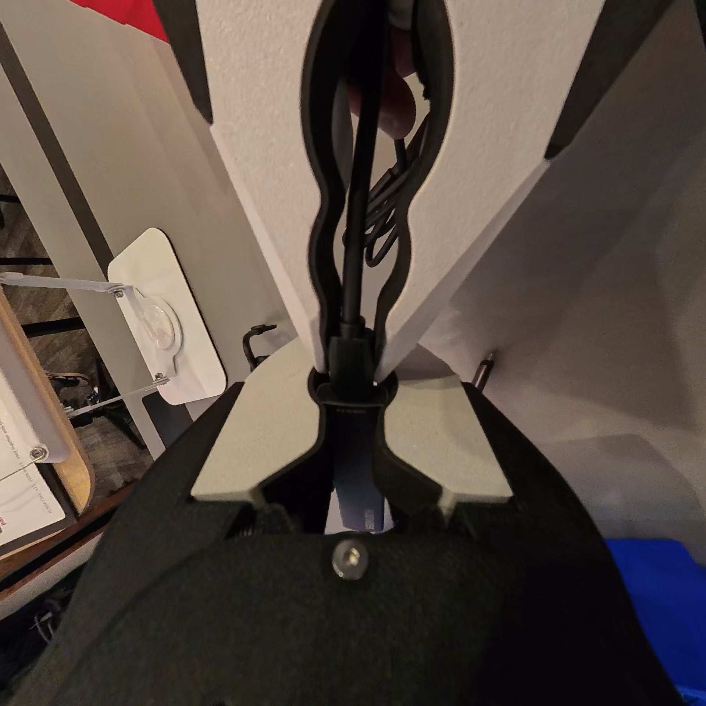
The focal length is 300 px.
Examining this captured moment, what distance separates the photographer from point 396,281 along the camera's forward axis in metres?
0.07

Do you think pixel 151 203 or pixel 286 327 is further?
pixel 151 203

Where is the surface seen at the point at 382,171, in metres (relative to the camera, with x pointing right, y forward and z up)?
(0.023, 0.231, 0.142)

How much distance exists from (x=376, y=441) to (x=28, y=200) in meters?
0.74

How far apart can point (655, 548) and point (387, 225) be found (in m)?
0.30

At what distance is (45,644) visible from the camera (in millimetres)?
2530

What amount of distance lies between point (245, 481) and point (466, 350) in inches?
8.44

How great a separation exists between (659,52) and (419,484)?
0.25 m

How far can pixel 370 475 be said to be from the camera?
0.372ft

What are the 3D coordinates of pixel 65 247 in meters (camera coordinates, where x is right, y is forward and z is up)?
(-0.466, 0.480, 0.171)

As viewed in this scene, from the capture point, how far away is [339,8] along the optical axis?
49 millimetres

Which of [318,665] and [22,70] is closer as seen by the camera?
[318,665]

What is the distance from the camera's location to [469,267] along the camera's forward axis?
6.8cm

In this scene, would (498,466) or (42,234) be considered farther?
(42,234)

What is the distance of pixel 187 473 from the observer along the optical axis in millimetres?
66

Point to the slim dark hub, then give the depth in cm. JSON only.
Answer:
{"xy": [354, 459], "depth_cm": 10.8}

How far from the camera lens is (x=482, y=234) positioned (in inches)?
2.38

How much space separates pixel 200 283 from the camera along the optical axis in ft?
1.19
